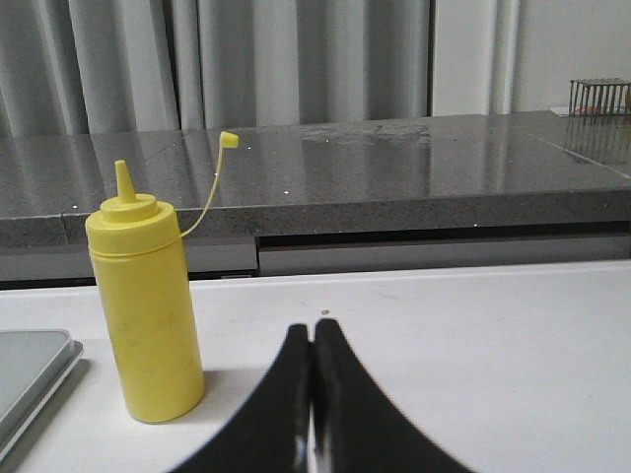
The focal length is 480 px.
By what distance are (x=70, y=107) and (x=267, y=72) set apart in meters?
0.47

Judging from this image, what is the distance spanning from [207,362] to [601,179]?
1.649 feet

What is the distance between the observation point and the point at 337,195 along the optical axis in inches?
23.42

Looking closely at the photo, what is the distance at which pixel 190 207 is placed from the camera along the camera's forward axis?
0.59 m

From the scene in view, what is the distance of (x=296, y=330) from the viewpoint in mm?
105

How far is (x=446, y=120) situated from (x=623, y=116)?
1.118ft

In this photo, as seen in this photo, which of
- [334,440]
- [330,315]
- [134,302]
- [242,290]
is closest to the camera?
[334,440]

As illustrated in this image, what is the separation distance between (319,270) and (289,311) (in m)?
0.10

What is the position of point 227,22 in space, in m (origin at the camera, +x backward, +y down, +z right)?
(-1.098, -0.457, -0.192)

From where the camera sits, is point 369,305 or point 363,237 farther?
point 363,237

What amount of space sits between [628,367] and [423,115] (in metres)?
0.84

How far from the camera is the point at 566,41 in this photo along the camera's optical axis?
1.07 m

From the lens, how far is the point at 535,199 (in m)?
0.56

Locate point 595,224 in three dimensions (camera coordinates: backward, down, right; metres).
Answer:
(-0.591, -0.001, 0.342)

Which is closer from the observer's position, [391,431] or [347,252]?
[391,431]

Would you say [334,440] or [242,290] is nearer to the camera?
[334,440]

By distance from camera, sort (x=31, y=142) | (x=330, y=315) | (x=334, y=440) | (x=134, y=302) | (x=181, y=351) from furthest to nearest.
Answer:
1. (x=31, y=142)
2. (x=330, y=315)
3. (x=181, y=351)
4. (x=134, y=302)
5. (x=334, y=440)

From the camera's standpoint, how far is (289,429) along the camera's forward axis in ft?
0.23

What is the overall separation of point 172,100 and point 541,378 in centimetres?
99.7

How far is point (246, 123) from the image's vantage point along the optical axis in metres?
1.20

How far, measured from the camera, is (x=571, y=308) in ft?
1.63

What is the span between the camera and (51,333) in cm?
44.5

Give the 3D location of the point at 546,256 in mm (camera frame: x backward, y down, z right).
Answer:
(-599, 38, 287)
